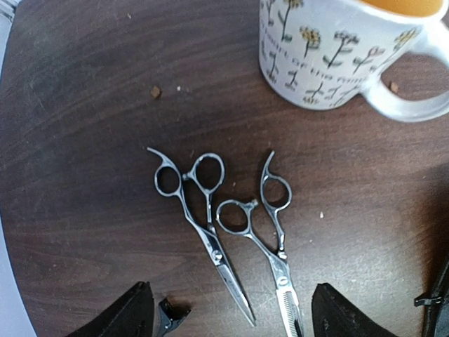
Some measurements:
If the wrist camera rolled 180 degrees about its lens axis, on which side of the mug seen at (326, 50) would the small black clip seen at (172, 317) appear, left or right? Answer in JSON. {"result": "right"}
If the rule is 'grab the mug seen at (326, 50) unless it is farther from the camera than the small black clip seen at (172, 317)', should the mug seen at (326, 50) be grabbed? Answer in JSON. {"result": "yes"}
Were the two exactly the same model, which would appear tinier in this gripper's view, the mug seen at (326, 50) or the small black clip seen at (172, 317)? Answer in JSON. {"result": "the small black clip"}
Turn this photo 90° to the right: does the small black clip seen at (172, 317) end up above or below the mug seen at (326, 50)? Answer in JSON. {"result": "above"}
